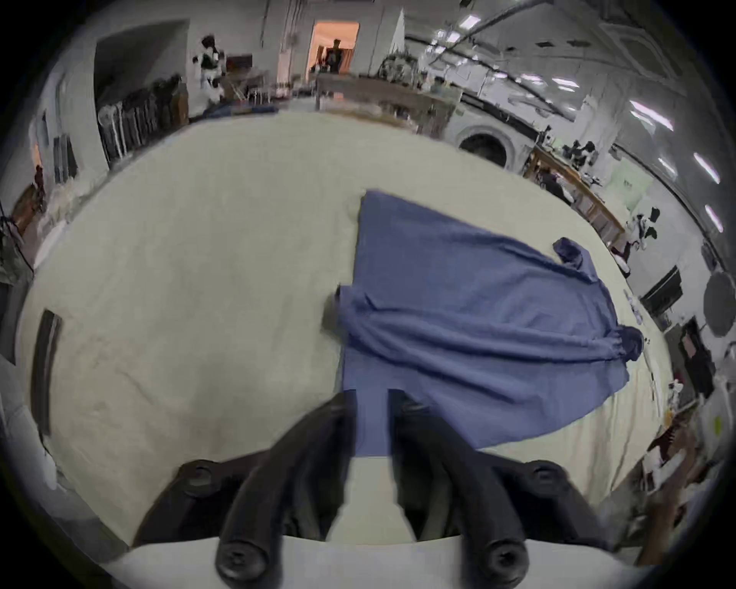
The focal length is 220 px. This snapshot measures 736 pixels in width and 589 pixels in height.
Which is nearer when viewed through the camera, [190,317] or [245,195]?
[190,317]

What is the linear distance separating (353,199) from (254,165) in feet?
0.636

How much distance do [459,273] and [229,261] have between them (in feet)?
0.839

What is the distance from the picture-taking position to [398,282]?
8.70 inches

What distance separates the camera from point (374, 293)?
0.677 ft

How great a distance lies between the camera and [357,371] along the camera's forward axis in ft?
0.541

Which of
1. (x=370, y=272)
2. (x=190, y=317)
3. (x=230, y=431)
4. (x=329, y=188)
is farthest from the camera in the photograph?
(x=329, y=188)

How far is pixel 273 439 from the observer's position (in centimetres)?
12.3

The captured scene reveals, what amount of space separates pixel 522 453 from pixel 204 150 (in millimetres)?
732

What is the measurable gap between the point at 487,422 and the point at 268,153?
52.4 centimetres

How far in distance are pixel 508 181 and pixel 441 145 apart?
27.5 cm

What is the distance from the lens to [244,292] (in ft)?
0.582

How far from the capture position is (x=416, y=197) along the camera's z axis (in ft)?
1.100

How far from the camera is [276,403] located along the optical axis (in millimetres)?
138

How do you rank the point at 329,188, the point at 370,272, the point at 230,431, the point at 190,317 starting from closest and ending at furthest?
the point at 230,431 < the point at 190,317 < the point at 370,272 < the point at 329,188

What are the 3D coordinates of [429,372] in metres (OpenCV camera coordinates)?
(0.053, 0.067, 0.179)

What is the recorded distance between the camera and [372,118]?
1.246 meters

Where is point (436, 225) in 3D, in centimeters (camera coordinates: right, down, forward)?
(9.5, -9.7, 28.6)

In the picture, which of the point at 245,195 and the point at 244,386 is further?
the point at 245,195

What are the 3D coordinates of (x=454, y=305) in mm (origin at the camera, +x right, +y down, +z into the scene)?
(92, 11, 222)

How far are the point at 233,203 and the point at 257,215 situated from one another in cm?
4.8

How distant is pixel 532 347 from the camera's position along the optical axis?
21.7 cm

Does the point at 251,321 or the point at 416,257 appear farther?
the point at 416,257
